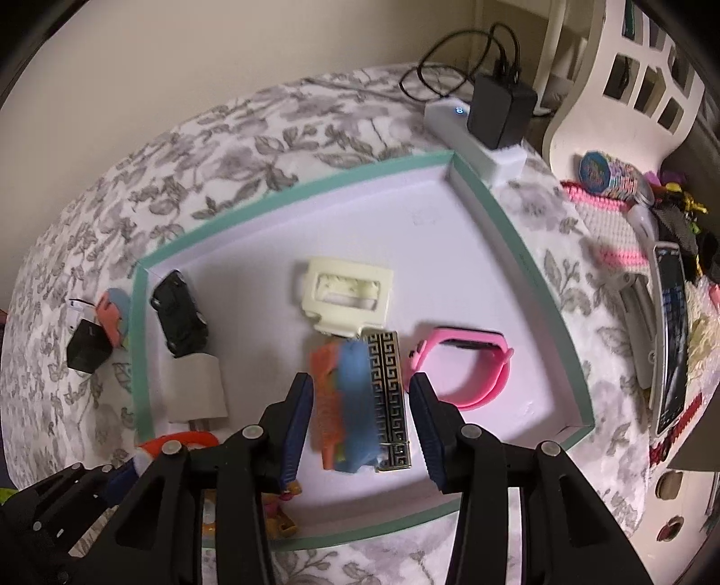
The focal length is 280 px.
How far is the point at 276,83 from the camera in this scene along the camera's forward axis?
12.57 inches

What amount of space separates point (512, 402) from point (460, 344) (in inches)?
2.14

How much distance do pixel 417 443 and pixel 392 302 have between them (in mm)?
90

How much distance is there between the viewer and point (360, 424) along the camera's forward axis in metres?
0.131

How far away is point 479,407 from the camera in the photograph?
0.460ft

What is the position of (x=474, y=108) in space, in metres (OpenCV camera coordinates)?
(0.098, -0.171, 0.173)

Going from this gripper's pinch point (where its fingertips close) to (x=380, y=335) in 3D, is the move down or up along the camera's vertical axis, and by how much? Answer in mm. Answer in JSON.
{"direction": "up", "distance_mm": 21}

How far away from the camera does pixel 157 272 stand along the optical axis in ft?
0.650

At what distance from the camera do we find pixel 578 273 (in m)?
0.175

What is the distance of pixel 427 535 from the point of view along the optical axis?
12.6 centimetres

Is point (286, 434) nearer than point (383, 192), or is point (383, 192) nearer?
point (286, 434)

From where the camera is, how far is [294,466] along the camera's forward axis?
0.075m

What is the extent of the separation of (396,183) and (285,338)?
0.484 ft

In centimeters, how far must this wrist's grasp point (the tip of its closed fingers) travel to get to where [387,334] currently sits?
3.7

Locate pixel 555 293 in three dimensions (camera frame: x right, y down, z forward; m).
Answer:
(0.149, -0.012, 0.171)

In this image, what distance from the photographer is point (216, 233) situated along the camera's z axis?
194 millimetres

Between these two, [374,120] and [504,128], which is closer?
[504,128]

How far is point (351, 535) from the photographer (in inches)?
4.46

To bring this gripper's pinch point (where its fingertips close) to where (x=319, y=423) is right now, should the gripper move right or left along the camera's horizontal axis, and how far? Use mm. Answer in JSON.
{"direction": "left", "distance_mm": 22}

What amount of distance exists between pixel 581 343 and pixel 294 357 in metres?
0.208

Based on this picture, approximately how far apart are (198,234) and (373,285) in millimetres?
148

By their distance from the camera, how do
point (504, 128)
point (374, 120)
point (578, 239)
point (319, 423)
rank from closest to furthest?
point (319, 423) < point (504, 128) < point (578, 239) < point (374, 120)

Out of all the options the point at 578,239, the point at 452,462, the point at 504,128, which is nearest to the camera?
the point at 452,462

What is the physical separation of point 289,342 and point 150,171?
355 millimetres

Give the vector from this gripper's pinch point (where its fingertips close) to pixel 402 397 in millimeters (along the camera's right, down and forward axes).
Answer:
(22, 11, 13)

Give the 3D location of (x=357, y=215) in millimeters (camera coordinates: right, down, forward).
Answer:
(-1, -72, 204)

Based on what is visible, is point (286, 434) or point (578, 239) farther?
point (578, 239)
